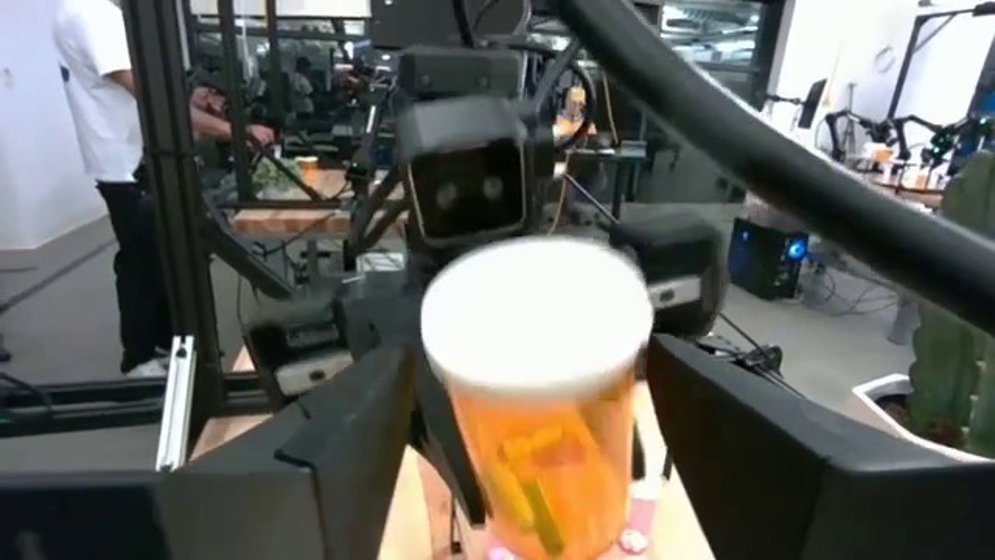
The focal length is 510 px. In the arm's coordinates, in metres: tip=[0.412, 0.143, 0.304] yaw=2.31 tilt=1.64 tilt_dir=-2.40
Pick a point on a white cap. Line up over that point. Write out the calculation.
White cap: pixel (537, 310)
Going straight down, the gripper lands at: (542, 362)
Error right in the picture ≈ -0.002 m
Error up in the picture ≈ -0.008 m (measured in the arm's xy plane; from this camera angle, the point appears above the landing spot)
Picture right, in the arm's axes = (cos(yaw), sin(yaw)) = (cos(2.31), sin(2.31)) = (-0.674, 0.739)
Picture up, in the arm's axes = (-sin(yaw), cos(yaw)) = (-0.739, -0.674)
Move = error right · picture right + error up · picture up = -0.002 · (-0.674, 0.739) + (-0.008) · (-0.739, -0.674) = (0.007, 0.004) m
New position = tip + move = (0.412, 0.143) + (0.007, 0.004) = (0.419, 0.147) m
Length of the move = √(0.007² + 0.004²) = 0.008 m
Lined up before moving (within 0.02 m)? 0.008 < 0.02, so yes
